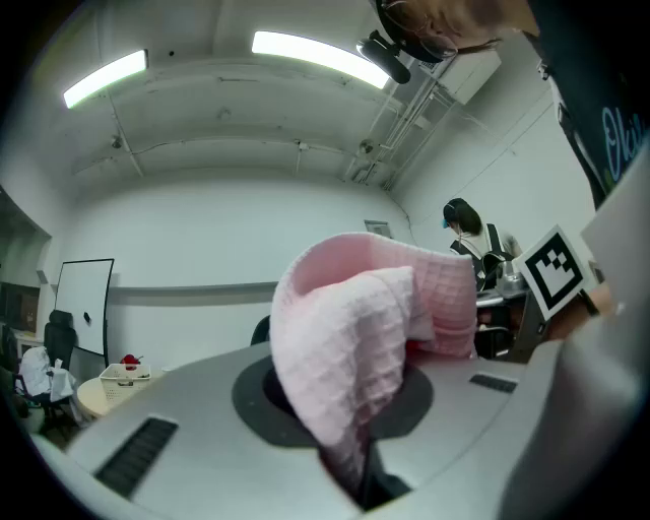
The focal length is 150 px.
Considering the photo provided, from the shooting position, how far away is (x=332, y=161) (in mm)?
2019

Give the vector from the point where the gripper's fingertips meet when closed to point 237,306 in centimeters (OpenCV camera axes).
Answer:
(-86.2, 39.4, 122.3)

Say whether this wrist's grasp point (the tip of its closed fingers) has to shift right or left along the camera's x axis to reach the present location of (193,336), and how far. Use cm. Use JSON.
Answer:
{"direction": "left", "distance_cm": 124.3}

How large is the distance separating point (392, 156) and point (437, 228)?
131.4 cm

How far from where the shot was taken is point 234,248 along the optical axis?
55.72 inches

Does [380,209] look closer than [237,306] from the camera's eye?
No

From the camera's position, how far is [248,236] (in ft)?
4.94

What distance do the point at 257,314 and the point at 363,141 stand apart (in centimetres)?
230.8

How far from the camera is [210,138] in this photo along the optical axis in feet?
4.17

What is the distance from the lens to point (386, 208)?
2.31 meters

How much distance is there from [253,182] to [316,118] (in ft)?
3.77

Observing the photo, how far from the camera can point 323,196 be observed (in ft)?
6.57

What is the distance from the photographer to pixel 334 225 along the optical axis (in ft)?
6.12

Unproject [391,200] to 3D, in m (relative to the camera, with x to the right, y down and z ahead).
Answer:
(1.150, -1.040, 2.450)

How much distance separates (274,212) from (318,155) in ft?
3.42

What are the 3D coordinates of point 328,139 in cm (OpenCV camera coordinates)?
(4.3, -166.9, 179.7)

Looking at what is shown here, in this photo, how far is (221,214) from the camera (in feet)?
4.89

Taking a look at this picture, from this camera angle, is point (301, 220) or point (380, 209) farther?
point (380, 209)

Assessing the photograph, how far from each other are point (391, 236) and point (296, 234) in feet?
4.36

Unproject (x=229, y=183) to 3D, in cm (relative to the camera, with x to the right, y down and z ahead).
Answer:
(-123.8, -99.0, 166.0)

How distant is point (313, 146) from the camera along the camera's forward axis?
1640 millimetres

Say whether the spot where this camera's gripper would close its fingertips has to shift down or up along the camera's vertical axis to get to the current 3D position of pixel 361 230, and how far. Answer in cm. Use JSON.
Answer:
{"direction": "up", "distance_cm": 45.0}

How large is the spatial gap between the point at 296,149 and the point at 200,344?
2478 mm

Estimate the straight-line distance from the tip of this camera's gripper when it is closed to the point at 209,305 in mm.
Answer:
1643

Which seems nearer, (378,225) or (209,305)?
(209,305)
